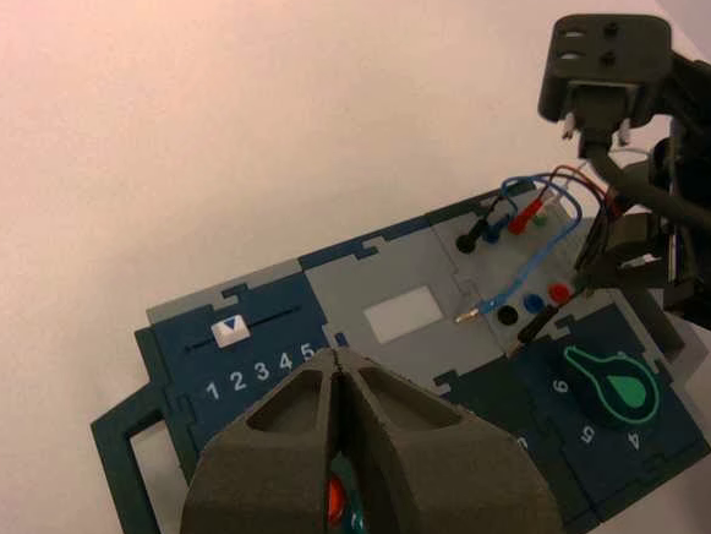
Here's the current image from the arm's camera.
Tell which is farther away: the spot at (x=630, y=101) or the spot at (x=411, y=63). -> spot at (x=411, y=63)
What is the true 3D distance from the spot at (x=630, y=101) to the spot at (x=263, y=348)? Use millimetres. Leave out the unit. -> 216
Distance of the spot at (x=706, y=478) from the lens? Use millimetres. Leave out the unit. -> 448
Is the spot at (x=450, y=131) further away from the camera than the spot at (x=198, y=370)? Answer yes or no. -> yes
distance from the spot at (x=411, y=63) to the spot at (x=450, y=131)? Use millimetres. Leave out the unit. -> 90
between the spot at (x=306, y=44) and the spot at (x=263, y=348) which is further from camera -> spot at (x=306, y=44)
How much distance lies between the spot at (x=706, y=478) and the spot at (x=306, y=44), point to point? Use millimetres. Leave out the unit. -> 521
